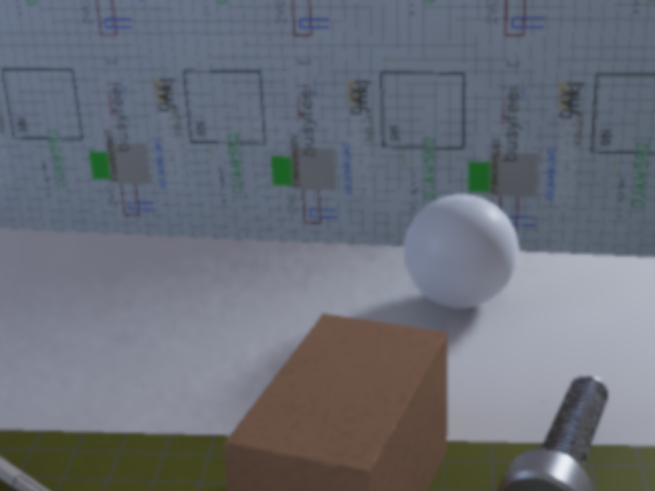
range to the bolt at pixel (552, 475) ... 479 mm
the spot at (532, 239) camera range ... 1061 mm
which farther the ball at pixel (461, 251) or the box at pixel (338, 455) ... the ball
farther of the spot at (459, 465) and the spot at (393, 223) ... the spot at (393, 223)
